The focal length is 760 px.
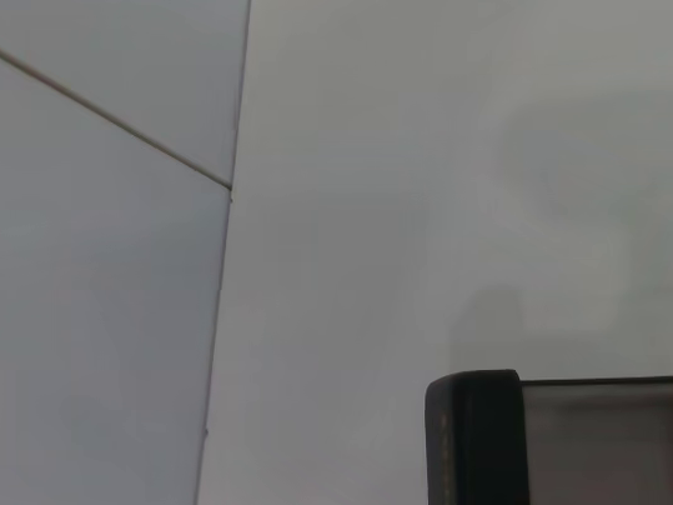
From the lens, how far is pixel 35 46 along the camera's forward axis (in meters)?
0.337

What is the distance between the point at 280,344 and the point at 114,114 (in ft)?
0.471

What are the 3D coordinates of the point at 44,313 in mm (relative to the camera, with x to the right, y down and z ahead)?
(-127, 26, 327)

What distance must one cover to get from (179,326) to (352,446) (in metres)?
0.110

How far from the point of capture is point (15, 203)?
32.0cm

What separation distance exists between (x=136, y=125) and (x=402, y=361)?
0.178m

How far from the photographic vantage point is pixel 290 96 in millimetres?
454

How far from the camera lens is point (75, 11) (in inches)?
14.09

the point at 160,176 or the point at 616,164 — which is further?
the point at 160,176

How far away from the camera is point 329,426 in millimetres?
368

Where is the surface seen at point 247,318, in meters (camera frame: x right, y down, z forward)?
(-0.049, 0.036, 0.417)

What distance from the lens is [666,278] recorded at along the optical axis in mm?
304

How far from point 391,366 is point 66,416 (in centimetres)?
14.8

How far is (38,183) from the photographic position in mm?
331

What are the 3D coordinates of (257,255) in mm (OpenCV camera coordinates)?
(-44, 2, 428)

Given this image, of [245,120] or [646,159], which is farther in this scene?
[245,120]

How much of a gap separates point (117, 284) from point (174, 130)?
0.308ft

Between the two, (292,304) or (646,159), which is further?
(292,304)

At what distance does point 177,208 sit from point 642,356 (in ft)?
0.775

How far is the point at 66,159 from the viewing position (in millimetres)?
346

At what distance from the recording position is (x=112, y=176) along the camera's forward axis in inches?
14.53
